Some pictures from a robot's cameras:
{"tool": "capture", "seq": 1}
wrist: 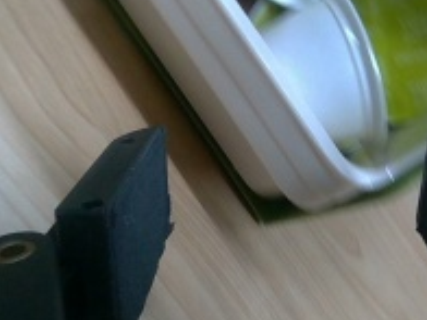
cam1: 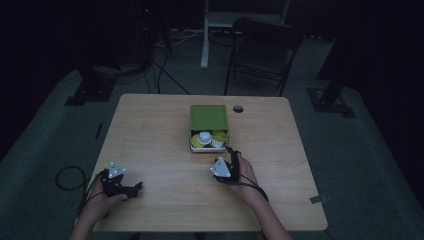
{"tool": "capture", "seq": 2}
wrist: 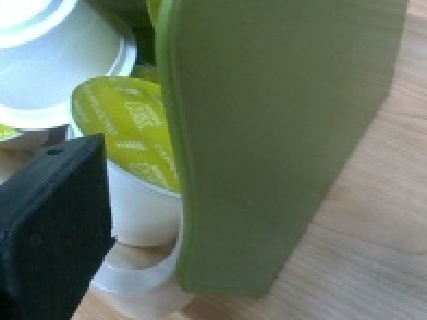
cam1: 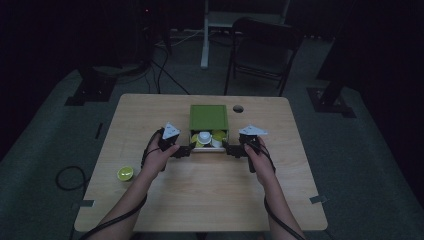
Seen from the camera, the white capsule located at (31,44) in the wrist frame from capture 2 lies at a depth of 13.0 cm.
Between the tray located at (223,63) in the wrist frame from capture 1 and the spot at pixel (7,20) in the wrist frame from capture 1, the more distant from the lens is the spot at pixel (7,20) in the wrist frame from capture 1.
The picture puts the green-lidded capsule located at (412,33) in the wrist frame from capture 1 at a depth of 13.0 cm.
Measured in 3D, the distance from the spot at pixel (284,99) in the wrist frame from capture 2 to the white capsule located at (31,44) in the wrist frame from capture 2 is 7.1 cm.
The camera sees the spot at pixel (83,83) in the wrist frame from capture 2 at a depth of 12.8 cm.
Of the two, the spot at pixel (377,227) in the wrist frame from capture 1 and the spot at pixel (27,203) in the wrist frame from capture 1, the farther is the spot at pixel (377,227) in the wrist frame from capture 1.
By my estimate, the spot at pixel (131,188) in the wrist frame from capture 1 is 8.0 cm from the camera.
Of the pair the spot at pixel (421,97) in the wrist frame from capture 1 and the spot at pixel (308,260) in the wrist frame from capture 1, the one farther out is the spot at pixel (308,260) in the wrist frame from capture 1.
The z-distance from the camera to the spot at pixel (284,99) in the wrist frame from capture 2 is 10.7 cm.
